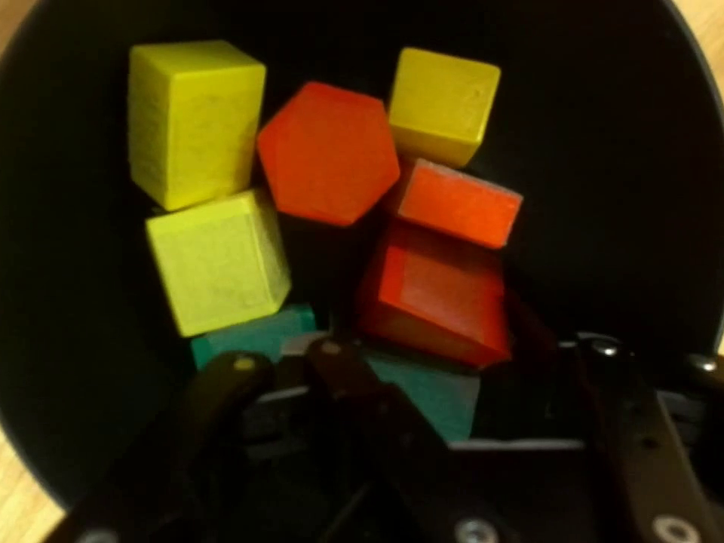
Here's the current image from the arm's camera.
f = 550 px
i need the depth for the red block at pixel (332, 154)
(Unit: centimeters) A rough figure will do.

14 centimeters or so.

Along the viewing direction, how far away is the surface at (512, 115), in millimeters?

It's about 158 millimeters away.

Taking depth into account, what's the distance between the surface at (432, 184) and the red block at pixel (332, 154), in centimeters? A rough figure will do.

Around 3 centimeters.

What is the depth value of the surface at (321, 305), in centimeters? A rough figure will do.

About 19 centimeters from the camera.

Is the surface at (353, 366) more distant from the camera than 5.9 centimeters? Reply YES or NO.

YES

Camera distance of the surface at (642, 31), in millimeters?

It's about 124 millimeters away.

